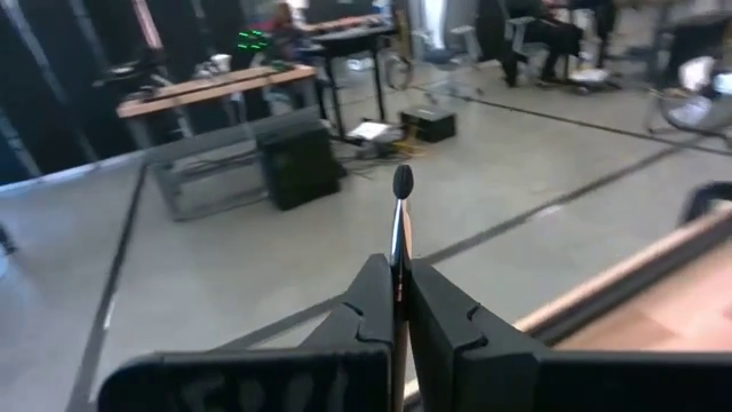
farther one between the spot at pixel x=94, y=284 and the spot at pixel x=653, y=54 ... The spot at pixel x=653, y=54
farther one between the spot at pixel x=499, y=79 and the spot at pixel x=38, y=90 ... The spot at pixel x=499, y=79
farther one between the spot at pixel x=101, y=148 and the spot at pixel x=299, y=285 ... The spot at pixel x=101, y=148
